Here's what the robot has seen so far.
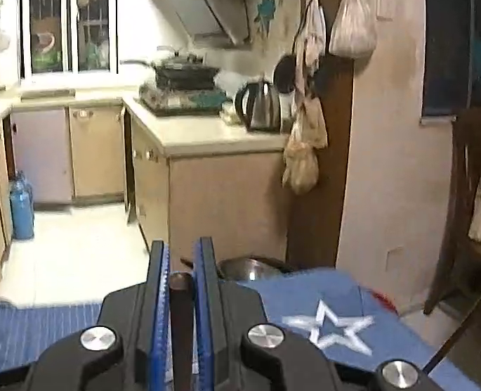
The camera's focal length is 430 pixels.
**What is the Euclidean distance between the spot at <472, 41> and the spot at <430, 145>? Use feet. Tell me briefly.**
I get 1.9 feet.

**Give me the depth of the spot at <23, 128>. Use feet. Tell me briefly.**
The spot at <23, 128> sits about 8.5 feet away.

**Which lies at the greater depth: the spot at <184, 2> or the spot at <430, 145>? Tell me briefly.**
The spot at <184, 2> is the farther one.

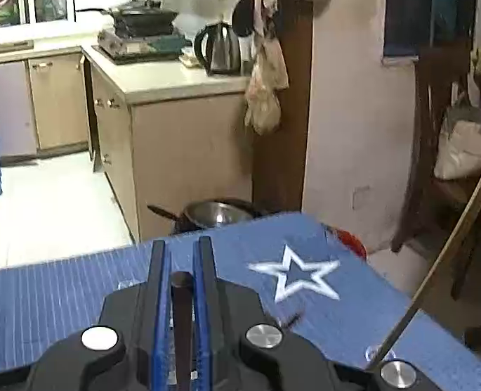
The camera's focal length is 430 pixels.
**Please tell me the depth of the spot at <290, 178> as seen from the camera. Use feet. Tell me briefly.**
It's roughly 5.4 feet from the lens.

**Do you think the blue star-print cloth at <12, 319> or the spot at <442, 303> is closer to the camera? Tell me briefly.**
Looks like the blue star-print cloth at <12, 319>.

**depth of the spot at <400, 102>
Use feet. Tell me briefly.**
About 5.6 feet from the camera.

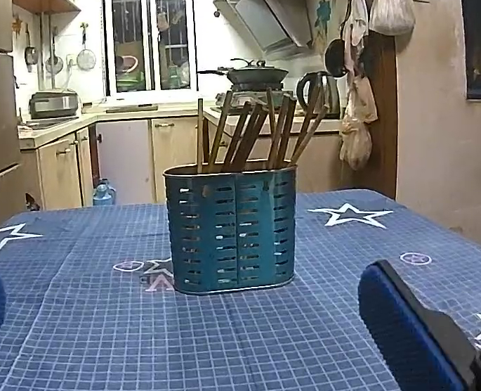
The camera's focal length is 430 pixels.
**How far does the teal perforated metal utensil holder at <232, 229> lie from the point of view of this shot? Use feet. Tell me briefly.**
The teal perforated metal utensil holder at <232, 229> sits about 1.6 feet away.

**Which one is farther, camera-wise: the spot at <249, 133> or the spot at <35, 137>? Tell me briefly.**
It would be the spot at <35, 137>.

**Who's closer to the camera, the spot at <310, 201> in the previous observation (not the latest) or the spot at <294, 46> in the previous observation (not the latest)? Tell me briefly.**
Pretty sure it's the spot at <294, 46> in the previous observation (not the latest).

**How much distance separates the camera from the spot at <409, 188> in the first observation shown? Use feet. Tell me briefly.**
5.4 feet from the camera.

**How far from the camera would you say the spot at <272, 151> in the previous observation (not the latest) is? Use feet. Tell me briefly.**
Roughly 5.6 feet from the viewpoint.

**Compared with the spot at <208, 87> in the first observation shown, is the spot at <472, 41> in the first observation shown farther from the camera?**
No

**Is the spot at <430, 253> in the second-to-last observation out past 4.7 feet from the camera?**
Yes

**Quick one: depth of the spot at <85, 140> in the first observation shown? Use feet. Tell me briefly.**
Looks like 9.0 feet.

